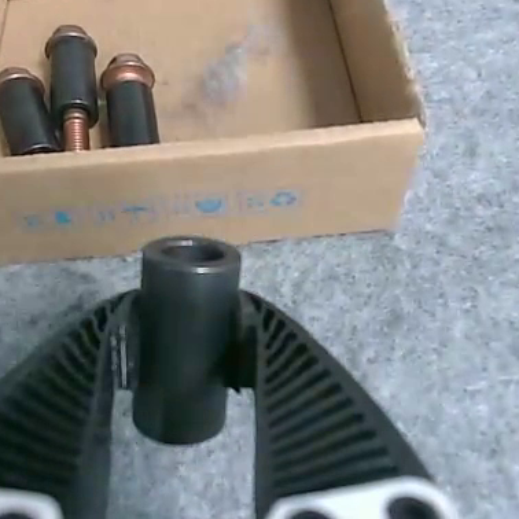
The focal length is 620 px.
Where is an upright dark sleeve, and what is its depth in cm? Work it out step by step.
Position in the image: (187, 320)
Opposite edges: (174, 444), (197, 236)
Apparent size = √((197 - 174)² + (444 - 236)²) = 209 px
Actual size ≈ 4.2 cm
Distance = focal length · actual size / apparent size = 620 · 4.2 / 209 = 12.5 cm
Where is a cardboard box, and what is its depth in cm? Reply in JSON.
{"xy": [148, 203], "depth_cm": 18.3}
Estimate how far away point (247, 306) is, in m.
0.12
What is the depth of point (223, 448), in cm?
17.0
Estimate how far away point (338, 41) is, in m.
0.26
